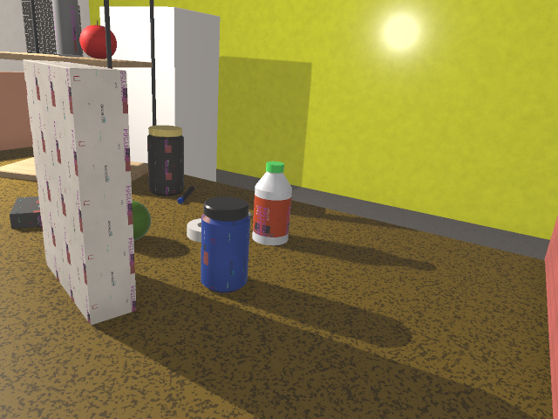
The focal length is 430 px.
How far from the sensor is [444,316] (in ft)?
1.808

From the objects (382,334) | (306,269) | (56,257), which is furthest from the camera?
(306,269)

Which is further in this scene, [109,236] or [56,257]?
[56,257]

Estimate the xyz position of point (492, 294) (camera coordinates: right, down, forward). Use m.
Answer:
(0.307, 0.122, 0.616)

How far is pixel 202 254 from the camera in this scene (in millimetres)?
560

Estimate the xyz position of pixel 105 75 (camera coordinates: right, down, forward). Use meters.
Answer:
(-0.167, -0.129, 0.414)

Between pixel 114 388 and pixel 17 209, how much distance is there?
47.8cm

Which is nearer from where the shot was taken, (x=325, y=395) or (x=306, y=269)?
(x=325, y=395)

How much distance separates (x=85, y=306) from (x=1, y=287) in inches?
5.65

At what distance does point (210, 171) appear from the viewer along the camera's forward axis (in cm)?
266.2

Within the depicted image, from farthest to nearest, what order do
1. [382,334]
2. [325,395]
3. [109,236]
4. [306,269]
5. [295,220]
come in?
[295,220], [306,269], [382,334], [109,236], [325,395]

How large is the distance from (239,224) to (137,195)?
1.539 feet

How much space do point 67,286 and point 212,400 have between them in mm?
261

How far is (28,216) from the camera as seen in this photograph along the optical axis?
71.9cm

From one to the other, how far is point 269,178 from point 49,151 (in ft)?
1.072

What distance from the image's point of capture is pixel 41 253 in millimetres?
638

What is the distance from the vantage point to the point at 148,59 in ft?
7.488

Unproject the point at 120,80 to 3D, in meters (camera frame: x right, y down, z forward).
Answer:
(-0.157, -0.128, 0.424)

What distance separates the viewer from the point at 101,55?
0.973 m

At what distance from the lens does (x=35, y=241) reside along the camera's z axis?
2.218ft

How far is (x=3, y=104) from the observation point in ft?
3.965

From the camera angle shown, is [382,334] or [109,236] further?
[382,334]

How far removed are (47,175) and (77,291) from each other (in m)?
0.145
